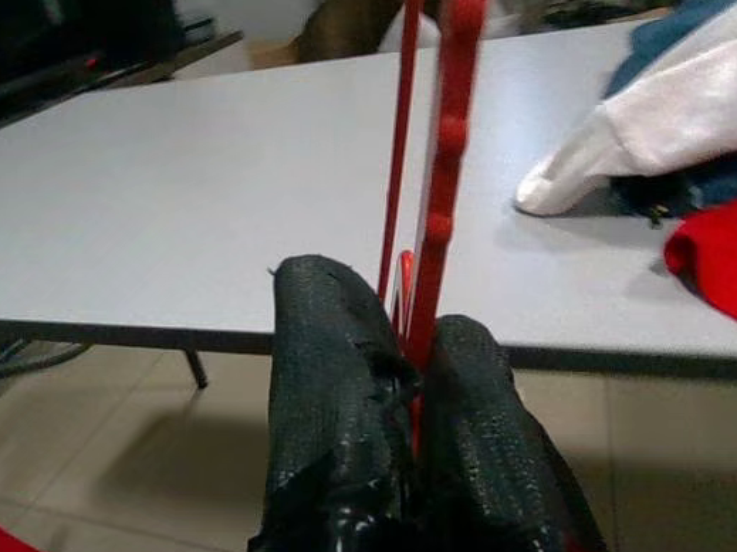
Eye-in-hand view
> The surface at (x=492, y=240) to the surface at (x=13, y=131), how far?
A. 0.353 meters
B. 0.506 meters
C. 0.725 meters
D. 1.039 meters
C.
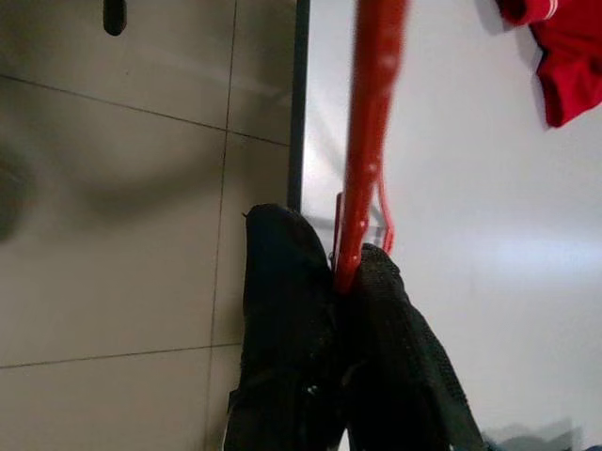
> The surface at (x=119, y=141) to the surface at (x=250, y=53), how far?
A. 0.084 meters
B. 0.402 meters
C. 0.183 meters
B.
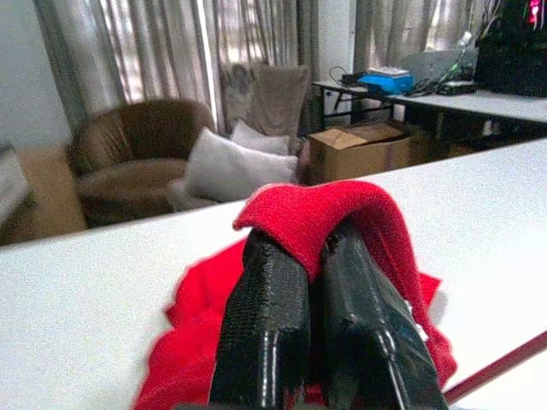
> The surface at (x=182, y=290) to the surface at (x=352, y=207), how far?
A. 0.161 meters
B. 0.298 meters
B.
